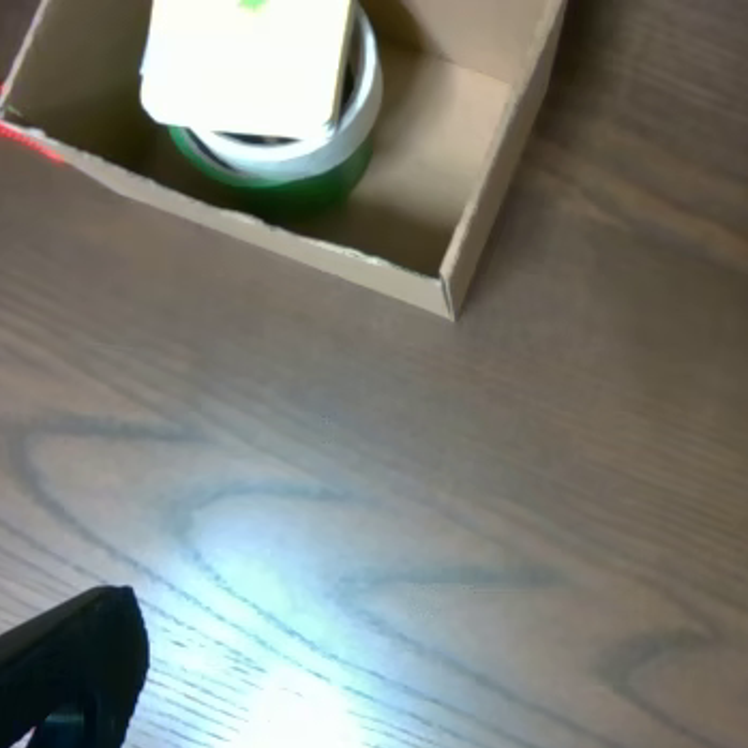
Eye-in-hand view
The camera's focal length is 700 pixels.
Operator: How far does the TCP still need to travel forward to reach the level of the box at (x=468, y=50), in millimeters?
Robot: 315 millimeters
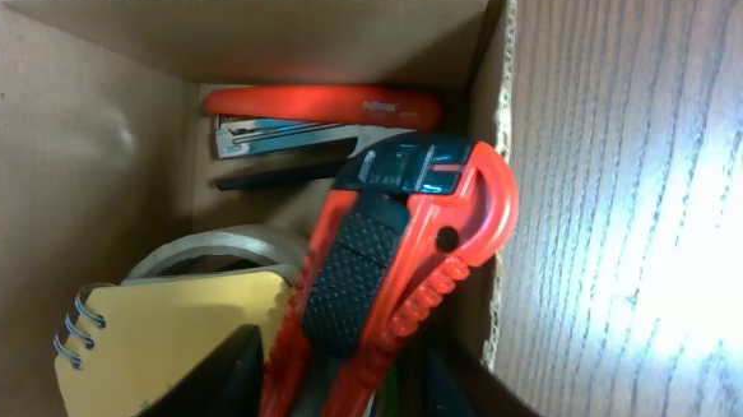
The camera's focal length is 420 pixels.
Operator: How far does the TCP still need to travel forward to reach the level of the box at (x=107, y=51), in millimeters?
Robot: 88 millimeters
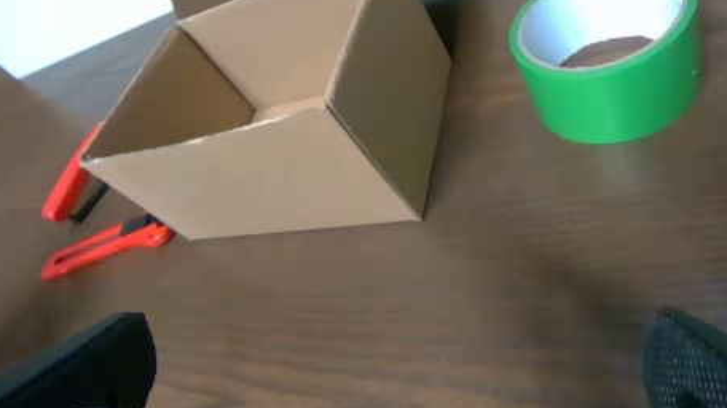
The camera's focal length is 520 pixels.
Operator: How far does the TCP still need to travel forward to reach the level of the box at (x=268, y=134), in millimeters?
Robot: 159 millimeters
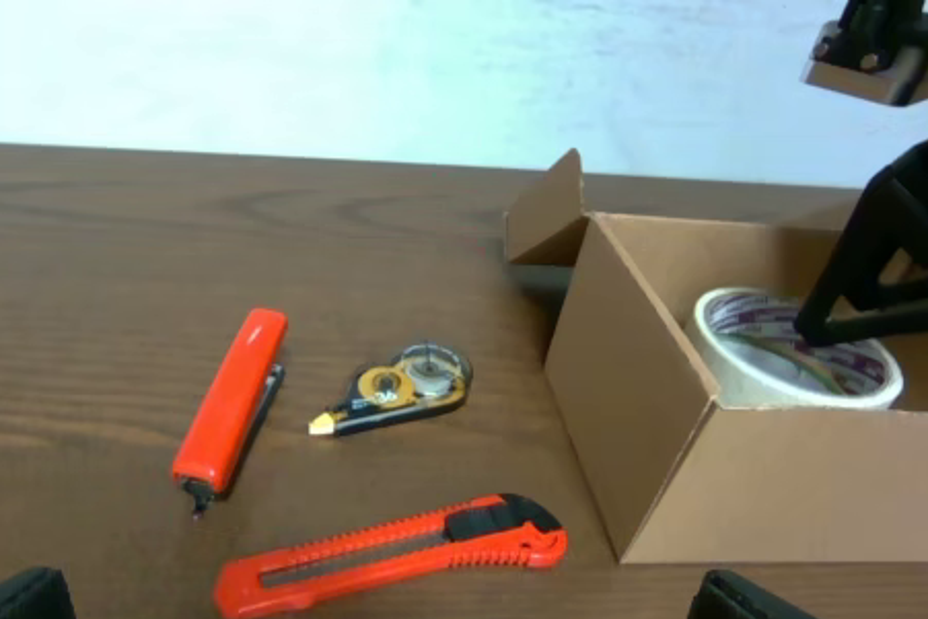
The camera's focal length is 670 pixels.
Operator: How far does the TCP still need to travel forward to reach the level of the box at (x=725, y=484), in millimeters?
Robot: 137 millimeters
